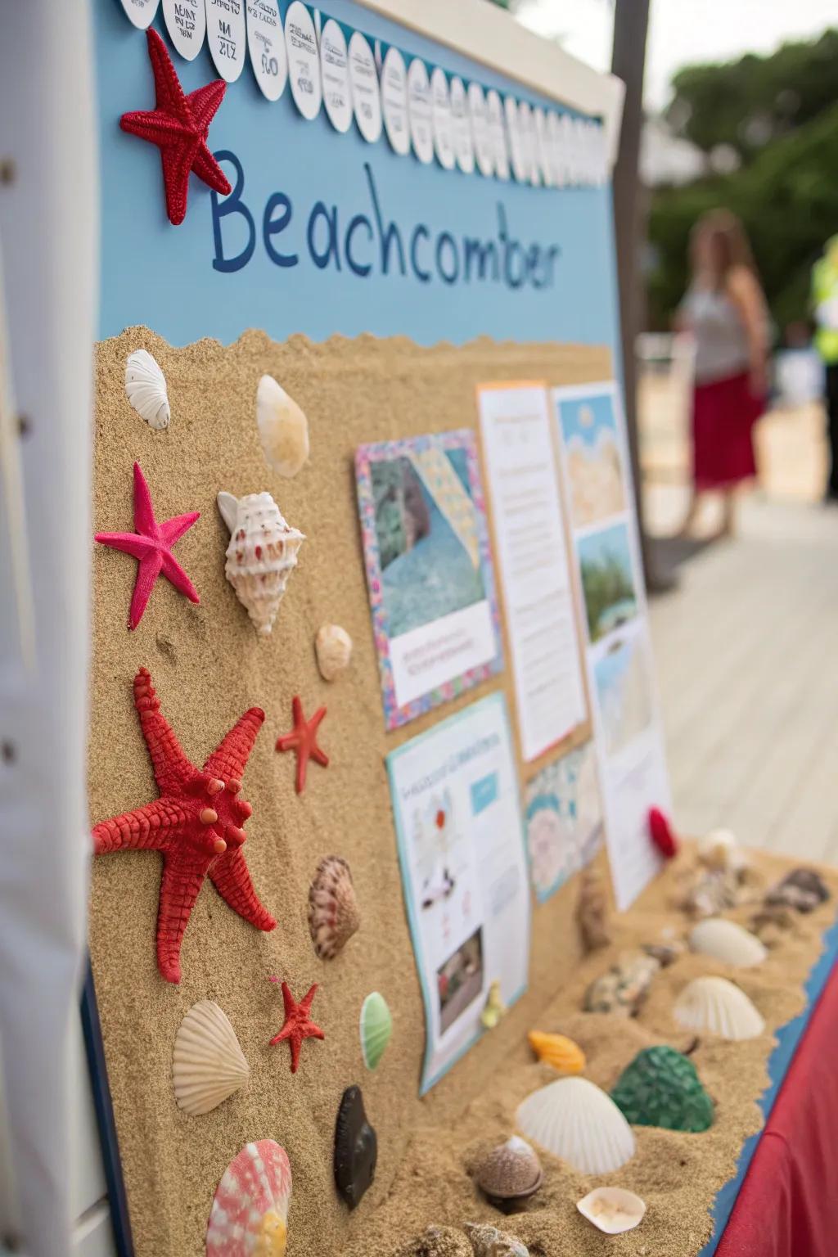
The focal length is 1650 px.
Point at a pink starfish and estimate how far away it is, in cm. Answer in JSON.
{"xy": [150, 550], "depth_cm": 98.6}
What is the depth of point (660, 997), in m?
1.432
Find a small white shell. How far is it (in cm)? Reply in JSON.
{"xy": [578, 1125], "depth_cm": 120.9}
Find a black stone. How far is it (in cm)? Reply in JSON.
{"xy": [353, 1149], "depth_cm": 111.8}
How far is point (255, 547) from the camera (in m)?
1.034
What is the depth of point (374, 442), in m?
1.201
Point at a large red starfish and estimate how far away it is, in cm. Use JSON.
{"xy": [191, 823], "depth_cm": 99.2}
